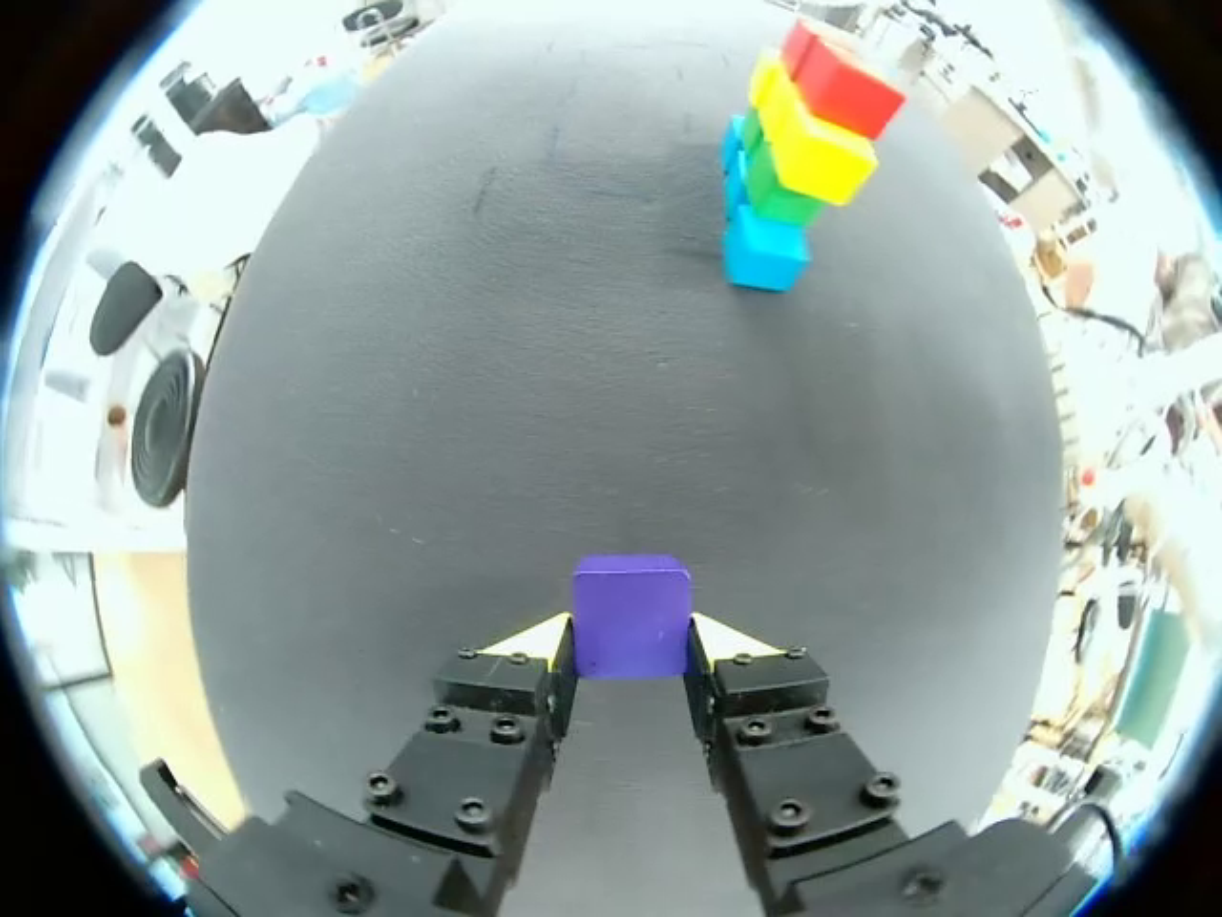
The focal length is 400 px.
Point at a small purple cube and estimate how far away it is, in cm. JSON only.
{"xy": [632, 616], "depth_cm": 10.1}
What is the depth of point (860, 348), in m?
0.187
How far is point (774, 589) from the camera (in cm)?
16.7
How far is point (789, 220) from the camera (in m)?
0.150
